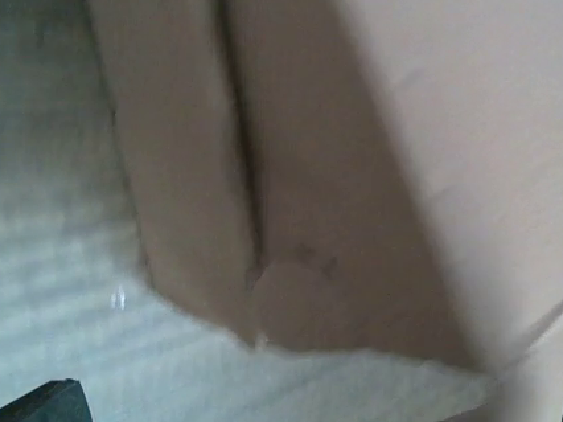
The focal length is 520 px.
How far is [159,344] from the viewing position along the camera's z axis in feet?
0.629

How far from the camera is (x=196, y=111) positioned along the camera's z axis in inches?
5.00

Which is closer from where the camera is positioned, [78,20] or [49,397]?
[49,397]

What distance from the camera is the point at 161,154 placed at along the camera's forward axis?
149 millimetres

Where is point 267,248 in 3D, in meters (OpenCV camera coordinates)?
(-0.003, 0.009, 0.130)

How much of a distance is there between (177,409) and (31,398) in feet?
0.412

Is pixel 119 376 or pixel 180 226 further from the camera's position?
pixel 119 376

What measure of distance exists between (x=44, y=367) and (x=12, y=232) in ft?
0.145

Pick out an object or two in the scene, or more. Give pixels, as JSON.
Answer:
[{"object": "box", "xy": [451, 135]}]

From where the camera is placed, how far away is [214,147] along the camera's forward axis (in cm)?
12.5

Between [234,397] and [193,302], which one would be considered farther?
[234,397]

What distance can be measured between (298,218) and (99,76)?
0.089 meters

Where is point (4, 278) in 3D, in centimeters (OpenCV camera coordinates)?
(-8.0, 2.0, 15.6)

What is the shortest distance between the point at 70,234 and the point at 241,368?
9.2cm

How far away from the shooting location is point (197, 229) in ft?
0.479

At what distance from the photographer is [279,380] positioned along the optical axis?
23.3cm

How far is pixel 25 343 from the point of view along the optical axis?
0.534 feet

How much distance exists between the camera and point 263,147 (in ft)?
0.391
